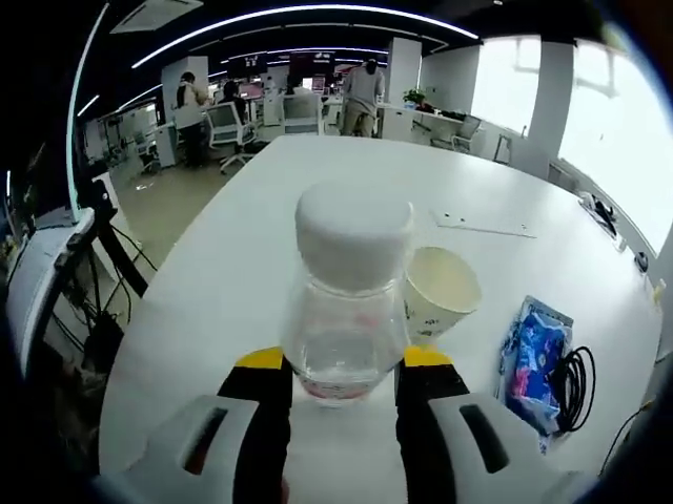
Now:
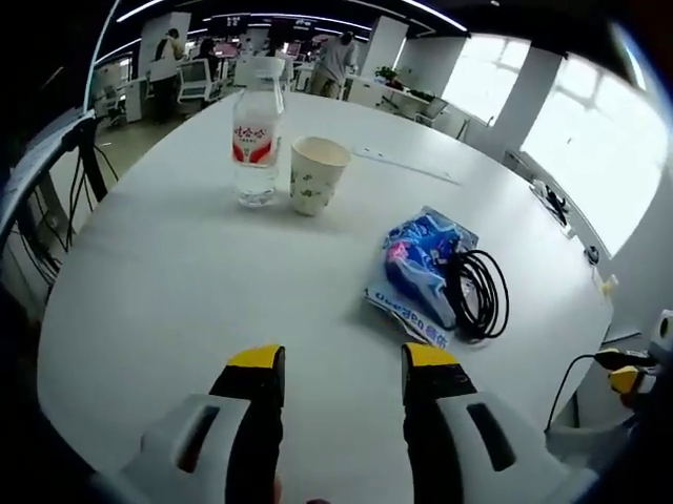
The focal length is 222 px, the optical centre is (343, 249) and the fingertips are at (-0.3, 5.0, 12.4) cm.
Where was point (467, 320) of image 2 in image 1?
[563, 418]
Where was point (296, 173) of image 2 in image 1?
[412, 312]
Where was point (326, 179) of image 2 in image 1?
[451, 320]
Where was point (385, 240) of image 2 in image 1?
[501, 361]
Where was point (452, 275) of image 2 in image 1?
[559, 385]
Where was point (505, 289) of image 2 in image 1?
[593, 371]
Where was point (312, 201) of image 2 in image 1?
[429, 337]
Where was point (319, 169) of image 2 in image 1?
[446, 315]
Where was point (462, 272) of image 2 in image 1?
[566, 376]
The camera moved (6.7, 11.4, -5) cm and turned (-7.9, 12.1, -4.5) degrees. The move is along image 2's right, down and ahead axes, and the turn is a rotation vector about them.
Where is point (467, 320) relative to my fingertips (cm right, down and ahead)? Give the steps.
Same point in image 1: (563, 418)
Lens distortion: too large to triangulate
Depth by eye ≈ 20.1 cm
Right of the camera ≈ 13.3 cm
Down from the camera ≈ 7.6 cm
Offset = (right, down, depth) - fingertips = (13.3, 7.6, 20.1) - (-0.3, 5.0, 12.4) = (13.6, 2.6, 7.7) cm
Between the fingers? no
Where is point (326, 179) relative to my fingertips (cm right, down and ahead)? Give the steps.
Same point in image 1: (451, 320)
Lens distortion: too large to triangulate
Depth by eye ≈ 22.7 cm
Right of the camera ≈ -1.8 cm
Down from the camera ≈ -7.5 cm
Offset = (right, down, depth) - fingertips = (-1.8, -7.5, 22.7) - (-0.3, 5.0, 12.4) = (-1.5, -12.5, 10.3) cm
Between the fingers? no
